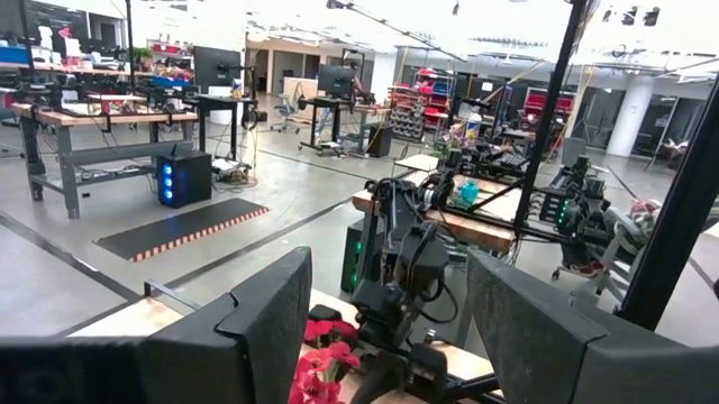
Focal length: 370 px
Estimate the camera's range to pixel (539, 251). Approximately 3494 millimeters
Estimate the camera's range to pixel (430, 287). Approximately 482 millimeters
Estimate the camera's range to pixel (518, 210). Approximately 1660 millimeters
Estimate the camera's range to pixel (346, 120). Approximately 6056 millimeters
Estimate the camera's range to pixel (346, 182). Approximately 4833 millimeters
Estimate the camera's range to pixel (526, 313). Approximately 75 millimeters
